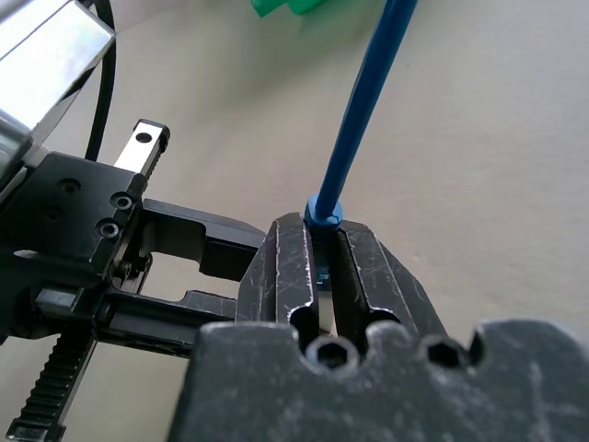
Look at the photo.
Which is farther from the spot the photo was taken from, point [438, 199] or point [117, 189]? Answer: point [438, 199]
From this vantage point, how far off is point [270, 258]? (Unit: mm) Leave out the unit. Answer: 77
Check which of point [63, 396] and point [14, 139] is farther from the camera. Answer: point [63, 396]
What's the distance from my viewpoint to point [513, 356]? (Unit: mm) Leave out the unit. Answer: 45
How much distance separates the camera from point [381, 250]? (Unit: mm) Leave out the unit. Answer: 81
